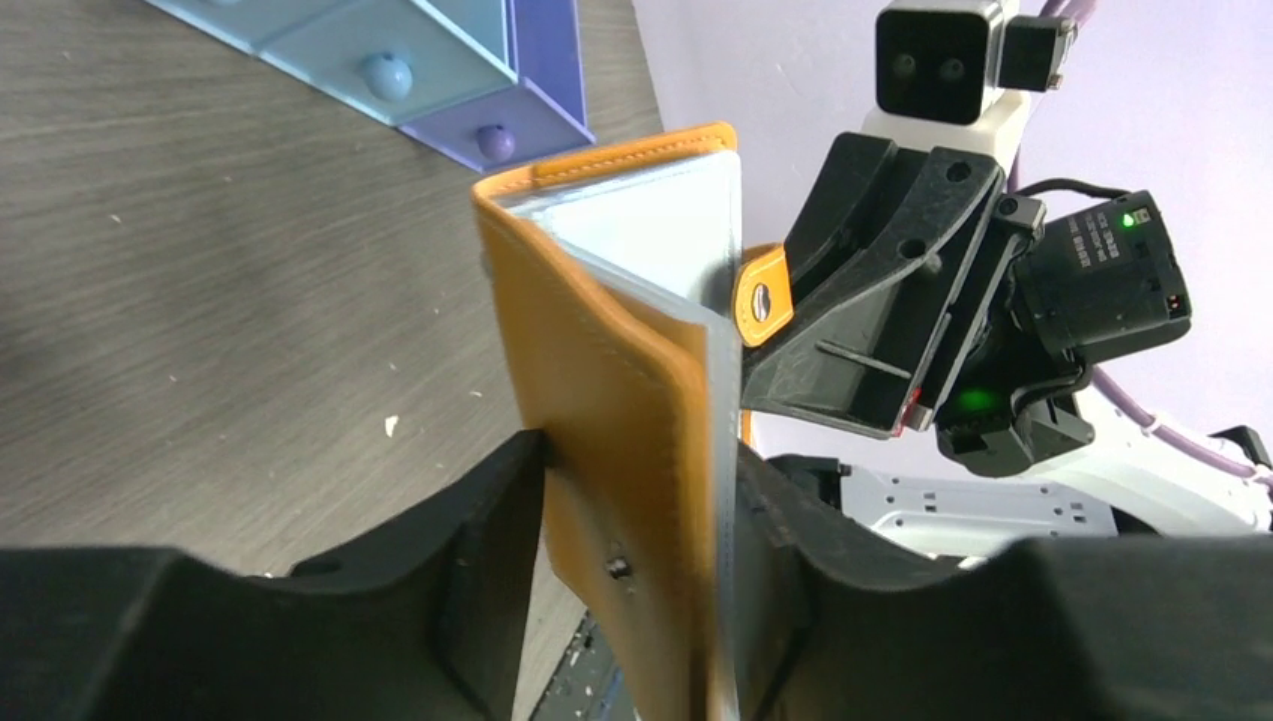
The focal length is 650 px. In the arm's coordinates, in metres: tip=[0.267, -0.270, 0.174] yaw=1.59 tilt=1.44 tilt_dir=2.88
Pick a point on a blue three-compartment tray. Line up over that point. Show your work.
Blue three-compartment tray: at (451, 60)
Spot straight below the gripper: (193, 497)
Gap right in the picture ≈ 0.018 m
Gap up in the picture ≈ 0.180 m
Picture right, in the arm's axes = (cos(yaw), sin(yaw)) = (cos(1.59), sin(1.59)) = (-0.019, 1.000)
Picture up, in the arm's axes = (-sin(yaw), cos(yaw)) = (-1.000, -0.019)
Move = gap right × picture right + gap up × picture up = 0.018 × (-0.019, 1.000) + 0.180 × (-1.000, -0.019) = (-0.180, 0.015) m
Goal = tip + move = (0.267, -0.270) + (-0.180, 0.015) = (0.087, -0.255) m
Distance to move = √((-0.180)² + 0.015²) = 0.181 m
Lined up to begin with (within 0.02 m)? 0.181 ≥ 0.02, so no
